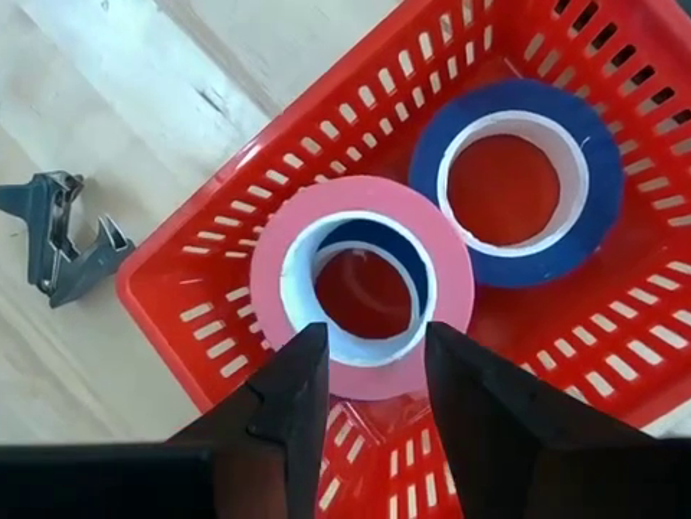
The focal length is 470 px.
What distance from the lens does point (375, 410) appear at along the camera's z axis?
0.17 m

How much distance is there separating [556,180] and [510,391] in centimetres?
10.6

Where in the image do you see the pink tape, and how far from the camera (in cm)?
[448, 306], 11.4 cm

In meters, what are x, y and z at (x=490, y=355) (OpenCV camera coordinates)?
(0.027, 0.018, 0.087)

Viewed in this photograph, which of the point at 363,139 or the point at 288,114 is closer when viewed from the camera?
the point at 288,114

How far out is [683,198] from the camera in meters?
0.13

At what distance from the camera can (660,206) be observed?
0.14 metres

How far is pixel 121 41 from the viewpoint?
18.8 cm

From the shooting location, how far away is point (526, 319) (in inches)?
6.35

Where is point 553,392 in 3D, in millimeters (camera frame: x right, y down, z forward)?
(32, 20, 72)

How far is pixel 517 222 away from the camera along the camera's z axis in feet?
0.52

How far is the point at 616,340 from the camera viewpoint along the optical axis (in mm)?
130

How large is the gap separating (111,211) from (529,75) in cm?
16.9

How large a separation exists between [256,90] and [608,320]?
0.476 ft

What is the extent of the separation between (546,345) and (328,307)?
76 millimetres

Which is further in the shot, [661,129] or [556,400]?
[661,129]

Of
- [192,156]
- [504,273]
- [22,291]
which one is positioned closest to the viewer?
[504,273]

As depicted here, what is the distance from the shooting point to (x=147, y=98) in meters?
0.19
